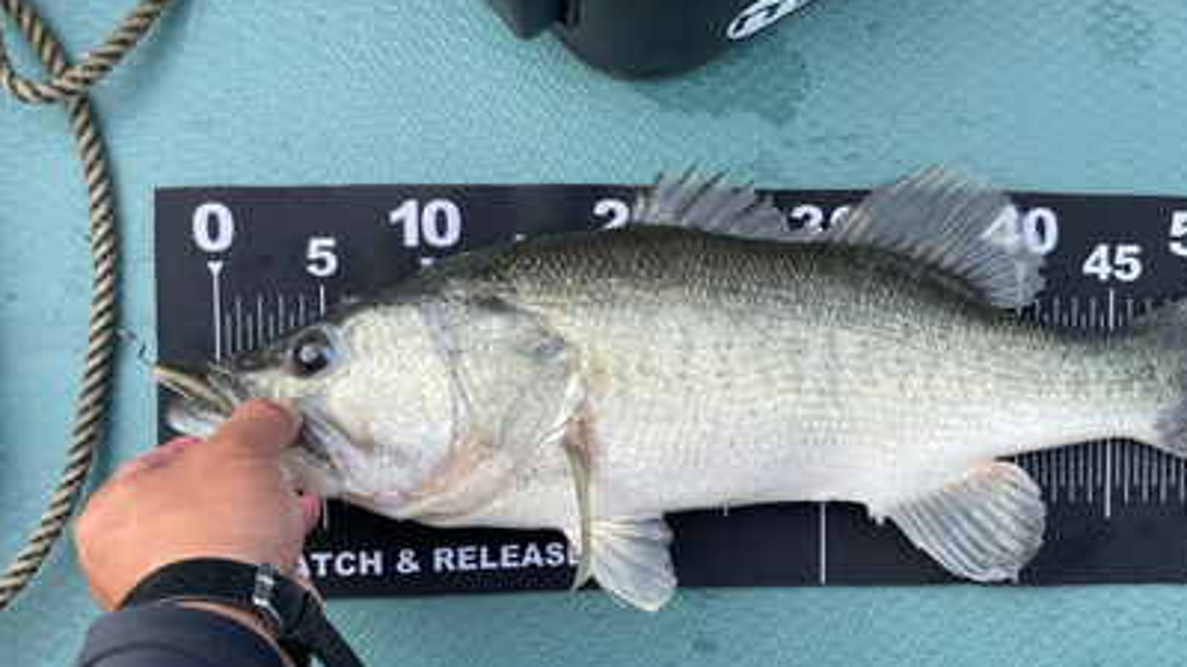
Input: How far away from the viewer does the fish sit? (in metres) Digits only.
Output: 0.58
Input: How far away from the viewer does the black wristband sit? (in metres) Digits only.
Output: 0.44
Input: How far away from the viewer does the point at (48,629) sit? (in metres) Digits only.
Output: 0.66
